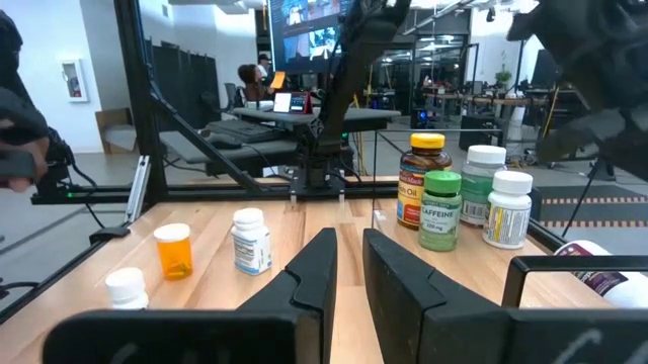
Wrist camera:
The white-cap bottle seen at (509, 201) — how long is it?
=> Estimated 3.9 inches.
